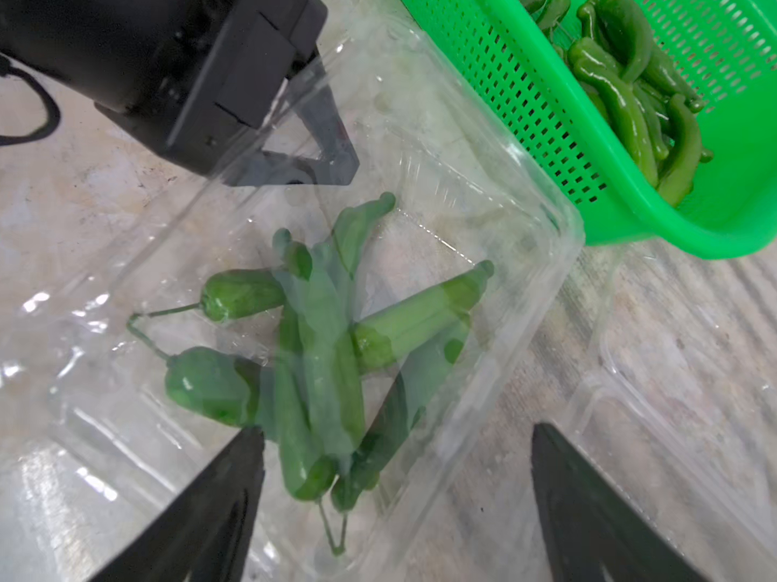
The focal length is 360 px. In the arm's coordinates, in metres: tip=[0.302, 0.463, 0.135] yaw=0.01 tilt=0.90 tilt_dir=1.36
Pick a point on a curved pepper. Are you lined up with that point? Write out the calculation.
Curved pepper: pixel (626, 27)
Spot straight below the gripper: (341, 429)
Gap right in the picture ≈ 0.188 m
Gap up in the picture ≈ 0.260 m
Picture right, in the arm's axes = (cos(yaw), sin(yaw)) = (cos(0.01), sin(0.01)) = (1.000, 0.010)
Picture up, in the arm's axes = (-sin(yaw), cos(yaw)) = (-0.010, 1.000)
Move = gap right * picture right + gap up * picture up = 0.188 * (1.000, 0.010) + 0.260 * (-0.010, 1.000) = (0.185, 0.262) m
New position = tip + move = (0.302, 0.463) + (0.185, 0.262) = (0.487, 0.725) m
Length of the move = sqrt(0.185^2 + 0.262^2) = 0.321 m
Lined up (within 0.02 m)? 0.321 >= 0.02, so no
